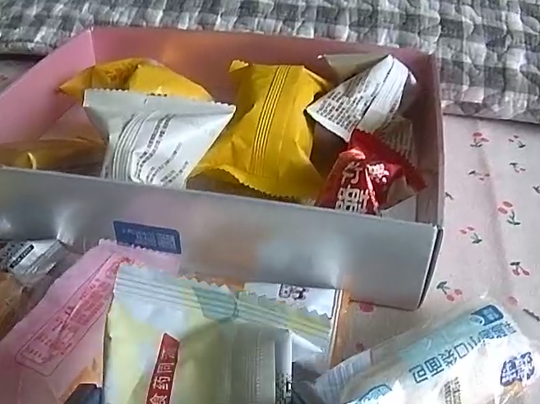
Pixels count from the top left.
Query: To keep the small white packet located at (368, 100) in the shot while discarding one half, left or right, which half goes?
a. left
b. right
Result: a. left
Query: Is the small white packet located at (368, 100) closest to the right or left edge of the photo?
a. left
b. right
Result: b. right
